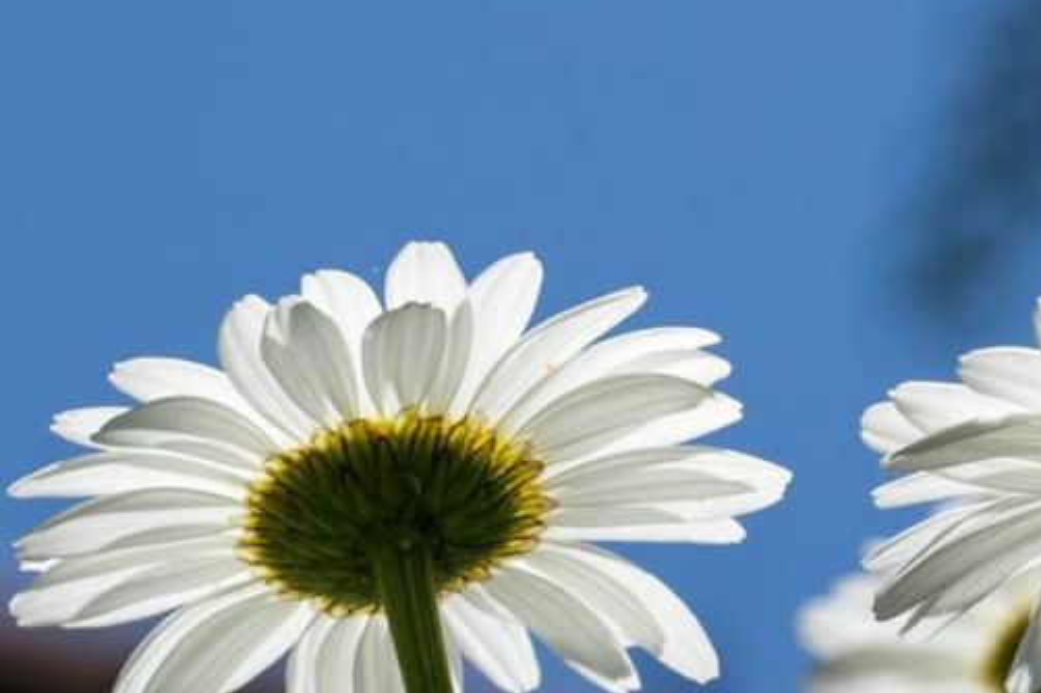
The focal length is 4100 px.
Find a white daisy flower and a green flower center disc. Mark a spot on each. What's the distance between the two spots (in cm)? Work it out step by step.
White daisy flower: pixel (392, 474), depth: about 37.7 cm
Green flower center disc: pixel (390, 507), depth: about 37.2 cm
Difference across the image: about 0.3 cm
Depth difference = 37.7 - 37.2 = 0.5 cm
Distance = sqrt(difference across the image^2 + depth difference^2) = sqrt(0.3^2 + 0.5^2) = 0.6 cm
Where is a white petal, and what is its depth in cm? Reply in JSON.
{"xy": [129, 523], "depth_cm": 36.4}
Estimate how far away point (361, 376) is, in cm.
36.6
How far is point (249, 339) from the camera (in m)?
0.360
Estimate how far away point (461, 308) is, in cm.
35.7
